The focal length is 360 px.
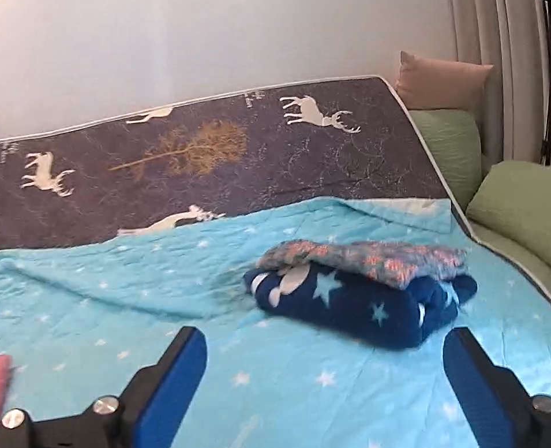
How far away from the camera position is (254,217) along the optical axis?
2.857ft

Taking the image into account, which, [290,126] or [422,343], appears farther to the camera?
[290,126]

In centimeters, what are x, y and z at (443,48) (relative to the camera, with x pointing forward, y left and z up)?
(132.4, -72.3, 80.4)

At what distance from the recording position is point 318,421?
1.026ft

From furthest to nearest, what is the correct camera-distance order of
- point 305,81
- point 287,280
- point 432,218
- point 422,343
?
point 305,81
point 432,218
point 287,280
point 422,343

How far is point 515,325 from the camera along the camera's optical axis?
461 mm

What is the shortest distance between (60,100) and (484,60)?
1.658 m

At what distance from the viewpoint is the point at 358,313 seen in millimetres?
443

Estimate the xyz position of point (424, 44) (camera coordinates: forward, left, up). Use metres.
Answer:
(1.304, -0.618, 0.797)

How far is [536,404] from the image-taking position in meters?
0.061

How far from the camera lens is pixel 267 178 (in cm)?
99.2

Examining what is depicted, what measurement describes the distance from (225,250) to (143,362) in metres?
0.388

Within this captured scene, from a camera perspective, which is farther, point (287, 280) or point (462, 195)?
point (462, 195)

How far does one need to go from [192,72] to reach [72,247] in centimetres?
72.8

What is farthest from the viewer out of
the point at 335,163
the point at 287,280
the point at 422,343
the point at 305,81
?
the point at 305,81

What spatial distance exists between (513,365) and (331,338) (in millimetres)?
255

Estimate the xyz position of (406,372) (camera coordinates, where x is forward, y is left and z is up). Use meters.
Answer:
(0.365, -0.149, -0.173)

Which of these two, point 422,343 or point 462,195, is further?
point 462,195

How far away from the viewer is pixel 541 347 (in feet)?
1.306

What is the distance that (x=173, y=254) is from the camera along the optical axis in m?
0.774

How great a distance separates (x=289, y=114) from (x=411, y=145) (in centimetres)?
41.5

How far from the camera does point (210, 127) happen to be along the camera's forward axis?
109.5 cm

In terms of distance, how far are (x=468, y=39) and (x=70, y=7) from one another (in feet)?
5.399
